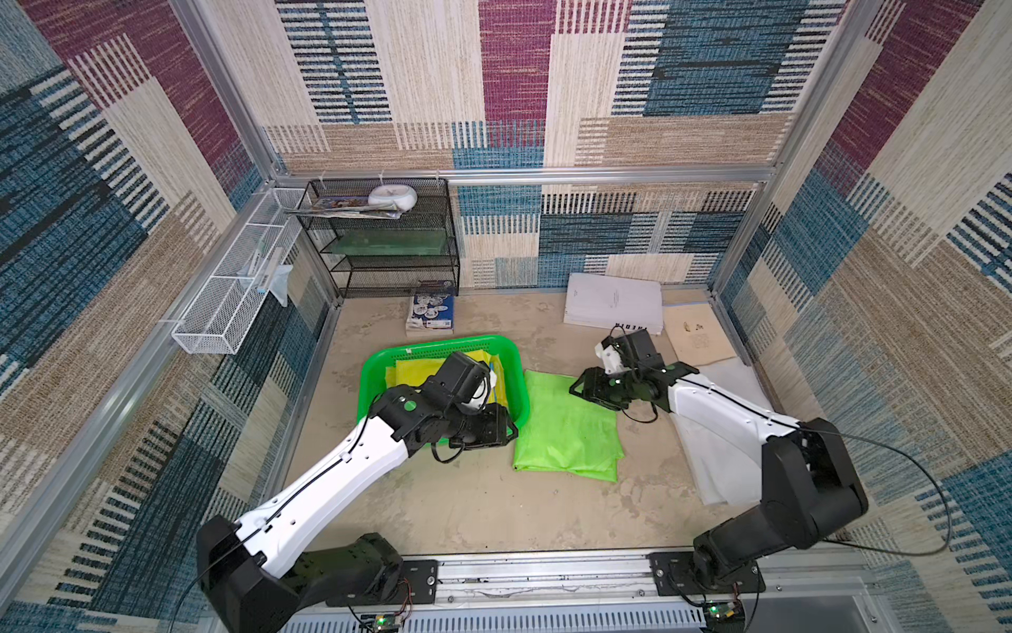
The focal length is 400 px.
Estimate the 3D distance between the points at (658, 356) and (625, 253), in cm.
53.9
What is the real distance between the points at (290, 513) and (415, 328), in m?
0.70
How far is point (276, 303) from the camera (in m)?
0.77
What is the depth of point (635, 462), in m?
0.90
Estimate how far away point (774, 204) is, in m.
1.00
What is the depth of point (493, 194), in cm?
102.2
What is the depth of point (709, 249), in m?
1.17
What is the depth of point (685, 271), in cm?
123.5
